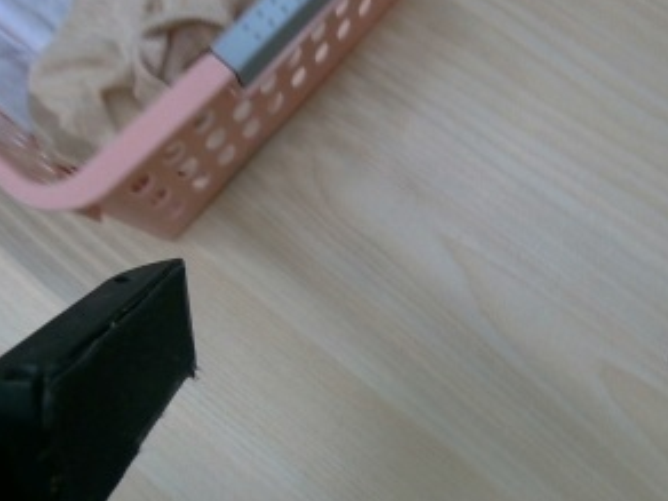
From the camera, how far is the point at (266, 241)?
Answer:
22.3 cm
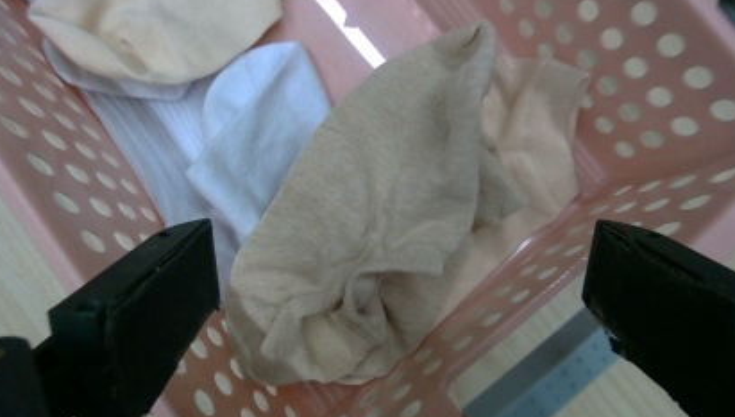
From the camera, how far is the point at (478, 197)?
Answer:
17.0 cm
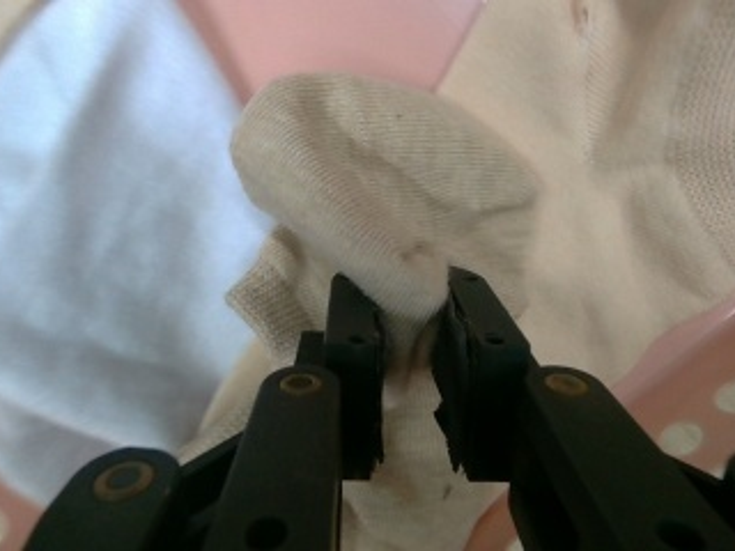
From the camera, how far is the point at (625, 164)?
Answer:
9.2 cm
